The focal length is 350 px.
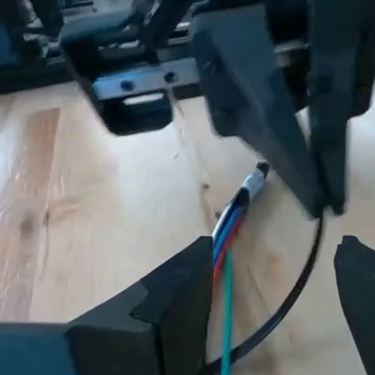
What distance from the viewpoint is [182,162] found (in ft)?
0.753

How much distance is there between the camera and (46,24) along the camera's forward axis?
381mm

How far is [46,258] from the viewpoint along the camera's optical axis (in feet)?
0.589

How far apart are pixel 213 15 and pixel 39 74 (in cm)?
29.4

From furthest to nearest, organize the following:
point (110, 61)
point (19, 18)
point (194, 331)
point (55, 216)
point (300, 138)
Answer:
point (19, 18) → point (55, 216) → point (110, 61) → point (300, 138) → point (194, 331)

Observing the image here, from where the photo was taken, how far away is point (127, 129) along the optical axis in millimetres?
185

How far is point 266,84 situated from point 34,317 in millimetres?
132

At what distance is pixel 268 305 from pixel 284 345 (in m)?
0.018

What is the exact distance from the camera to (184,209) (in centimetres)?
19.1

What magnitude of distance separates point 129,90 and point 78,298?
94 millimetres

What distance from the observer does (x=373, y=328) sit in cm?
7.4

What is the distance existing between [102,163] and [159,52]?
0.353 feet

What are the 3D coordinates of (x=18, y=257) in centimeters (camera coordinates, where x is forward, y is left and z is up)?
(18.4, 8.2, -3.5)

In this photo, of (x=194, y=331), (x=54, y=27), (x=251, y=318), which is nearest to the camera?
(x=194, y=331)

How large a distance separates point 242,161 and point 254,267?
0.086 m

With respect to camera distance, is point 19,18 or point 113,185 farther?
point 19,18

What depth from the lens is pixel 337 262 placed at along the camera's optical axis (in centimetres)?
9.7

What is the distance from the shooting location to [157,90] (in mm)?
162

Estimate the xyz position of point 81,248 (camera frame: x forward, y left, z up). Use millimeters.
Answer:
(181, 52, -31)

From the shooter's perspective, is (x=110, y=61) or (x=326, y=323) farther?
(x=110, y=61)

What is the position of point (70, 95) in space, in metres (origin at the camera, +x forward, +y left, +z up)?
(0.349, 0.109, 0.087)

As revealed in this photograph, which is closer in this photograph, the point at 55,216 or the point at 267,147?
the point at 267,147

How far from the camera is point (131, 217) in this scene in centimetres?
19.4
